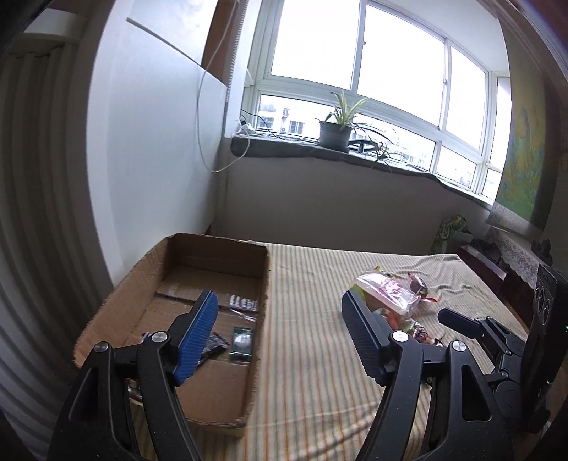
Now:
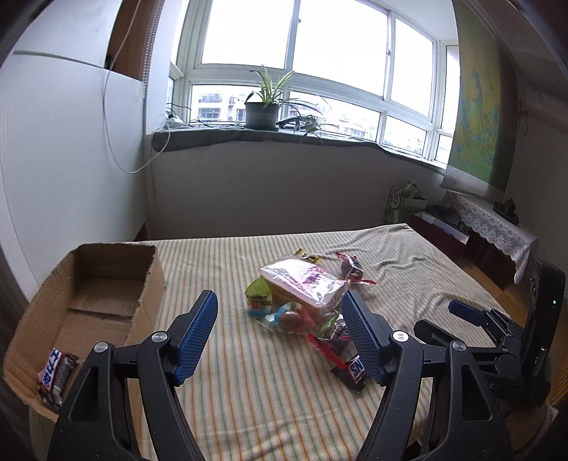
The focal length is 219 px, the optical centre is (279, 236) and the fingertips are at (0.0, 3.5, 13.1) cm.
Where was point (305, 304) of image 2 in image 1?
[392, 311]
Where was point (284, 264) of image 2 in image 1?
[373, 277]
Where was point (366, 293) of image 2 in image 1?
[428, 309]
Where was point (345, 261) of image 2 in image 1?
[414, 281]
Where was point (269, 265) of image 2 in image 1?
[362, 277]
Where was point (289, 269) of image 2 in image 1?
[377, 281]
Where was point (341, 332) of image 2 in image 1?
[417, 336]
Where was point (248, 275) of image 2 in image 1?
[337, 283]
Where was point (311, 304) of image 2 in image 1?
[396, 311]
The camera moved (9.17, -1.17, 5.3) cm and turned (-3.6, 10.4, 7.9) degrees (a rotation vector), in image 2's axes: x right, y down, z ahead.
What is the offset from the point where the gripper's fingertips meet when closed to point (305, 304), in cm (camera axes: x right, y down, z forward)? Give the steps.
Match in image 1: (392, 311)
Lens distortion: too large to triangulate
Depth ≈ 25.3 cm
Right of the camera ≈ 3.1 cm
Down from the camera ≈ 8.3 cm
Offset = (right, down, depth) − fingertips = (3.1, 8.3, 25.3) − (0.0, 3.5, 13.1) = (3.1, 4.8, 12.2) cm
Is that point where the fingertips would close? no
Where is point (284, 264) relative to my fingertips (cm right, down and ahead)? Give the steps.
Match in image 1: (373, 277)
Lens distortion: too large to triangulate
Depth ≈ 30.9 cm
Right of the camera = (x − centre x) × depth / focal length = (284 − 279) × 30.9 / 219 = 0.7 cm
Down from the camera = (y − centre y) × depth / focal length = (264 − 236) × 30.9 / 219 = 4.0 cm
Offset = (right, down, depth) − fingertips = (0.7, 4.0, 30.9) − (0.0, 3.5, 13.1) = (0.7, 0.5, 17.8) cm
Is that point where the fingertips would close? no
